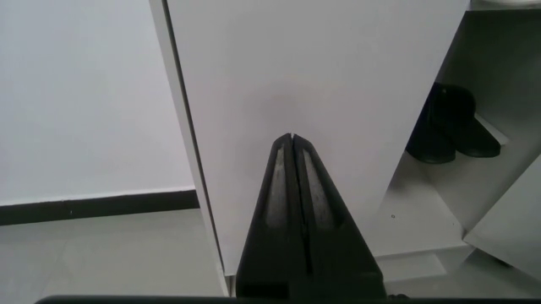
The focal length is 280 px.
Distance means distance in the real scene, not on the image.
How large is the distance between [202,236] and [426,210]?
0.571m

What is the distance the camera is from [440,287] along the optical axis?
683 millimetres

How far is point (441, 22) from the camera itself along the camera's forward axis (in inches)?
9.87

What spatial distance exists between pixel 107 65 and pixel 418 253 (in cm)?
73.9

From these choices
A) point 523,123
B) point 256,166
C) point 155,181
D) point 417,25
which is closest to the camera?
point 417,25

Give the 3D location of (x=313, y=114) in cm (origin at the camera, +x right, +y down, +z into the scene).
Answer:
(4.6, -4.4, 29.5)

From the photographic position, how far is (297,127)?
0.303 m

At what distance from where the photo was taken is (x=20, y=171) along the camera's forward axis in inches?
26.63

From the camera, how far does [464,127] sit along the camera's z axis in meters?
0.480

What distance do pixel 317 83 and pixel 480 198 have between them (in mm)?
496

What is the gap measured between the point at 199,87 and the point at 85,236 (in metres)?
0.729

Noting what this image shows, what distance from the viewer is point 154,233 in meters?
0.764

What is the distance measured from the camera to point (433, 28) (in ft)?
0.833

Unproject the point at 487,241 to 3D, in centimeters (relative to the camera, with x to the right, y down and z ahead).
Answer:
(43.7, 17.1, 55.1)

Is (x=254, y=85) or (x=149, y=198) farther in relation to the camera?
(x=149, y=198)

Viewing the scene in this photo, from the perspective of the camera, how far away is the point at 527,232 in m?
0.496

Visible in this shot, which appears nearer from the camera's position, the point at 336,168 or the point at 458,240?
the point at 336,168

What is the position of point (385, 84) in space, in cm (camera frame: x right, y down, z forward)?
(12.0, -7.5, 28.6)

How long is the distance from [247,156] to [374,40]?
6.88 inches

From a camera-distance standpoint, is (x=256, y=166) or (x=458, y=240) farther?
(x=458, y=240)

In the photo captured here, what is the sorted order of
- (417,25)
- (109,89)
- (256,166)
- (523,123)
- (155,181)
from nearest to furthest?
(417,25), (256,166), (523,123), (109,89), (155,181)

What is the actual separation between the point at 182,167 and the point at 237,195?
0.410 m

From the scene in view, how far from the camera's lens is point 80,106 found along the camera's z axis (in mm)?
583
